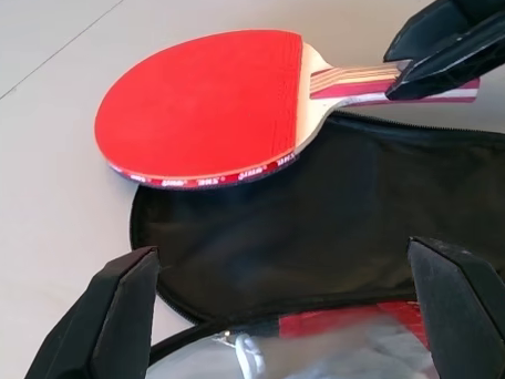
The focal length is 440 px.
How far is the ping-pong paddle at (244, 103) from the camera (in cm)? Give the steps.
Real size ≈ 21.4 cm
Edges: (98, 140), (394, 66)
Size in pixels = sqrt((394 - 98)^2 + (140 - 66)^2) = 305 px
Depth = focal length * real size / size in pixels = 440 * 21.4 / 305 = 30.9 cm
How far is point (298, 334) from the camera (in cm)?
24.2
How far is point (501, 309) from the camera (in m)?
0.083
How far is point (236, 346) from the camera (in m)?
0.247
